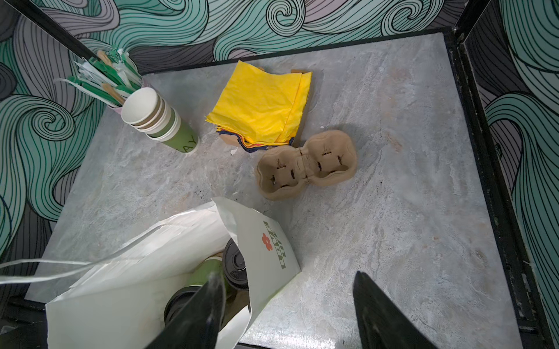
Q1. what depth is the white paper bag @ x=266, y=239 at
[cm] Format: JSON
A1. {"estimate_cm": 29.2}

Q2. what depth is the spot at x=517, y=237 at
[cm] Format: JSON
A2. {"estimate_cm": 36.8}

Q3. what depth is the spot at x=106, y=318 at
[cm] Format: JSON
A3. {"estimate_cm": 24.4}

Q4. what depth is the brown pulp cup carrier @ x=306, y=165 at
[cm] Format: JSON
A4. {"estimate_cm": 42.1}

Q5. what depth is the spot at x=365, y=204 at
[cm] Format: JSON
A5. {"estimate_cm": 43.1}

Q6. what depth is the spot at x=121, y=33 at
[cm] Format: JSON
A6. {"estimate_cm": 64.8}

